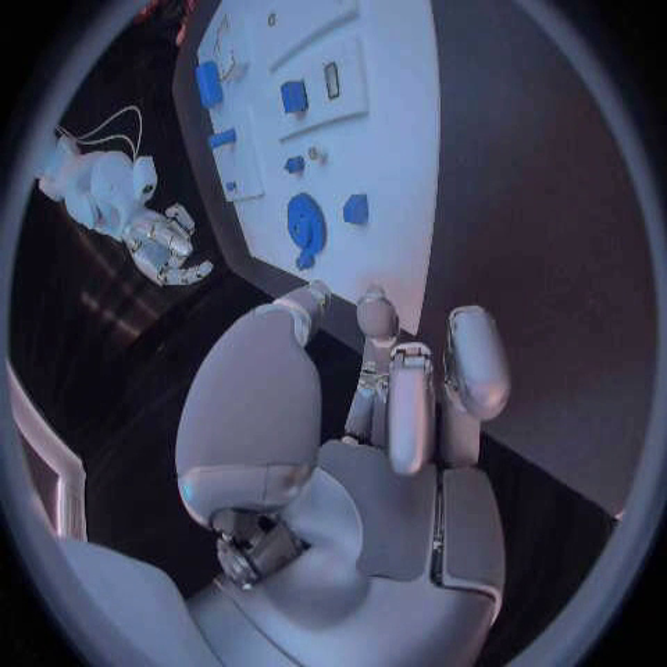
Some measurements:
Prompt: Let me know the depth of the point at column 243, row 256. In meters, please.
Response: 0.453 meters.

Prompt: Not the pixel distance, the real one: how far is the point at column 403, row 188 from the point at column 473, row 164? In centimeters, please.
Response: 5.5 centimeters.

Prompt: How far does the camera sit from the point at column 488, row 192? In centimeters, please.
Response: 8.4 centimeters.

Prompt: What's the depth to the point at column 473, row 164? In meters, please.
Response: 0.081 meters.

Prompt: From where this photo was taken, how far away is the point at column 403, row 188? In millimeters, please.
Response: 123 millimeters.

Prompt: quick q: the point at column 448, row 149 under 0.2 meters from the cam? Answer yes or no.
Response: Yes.

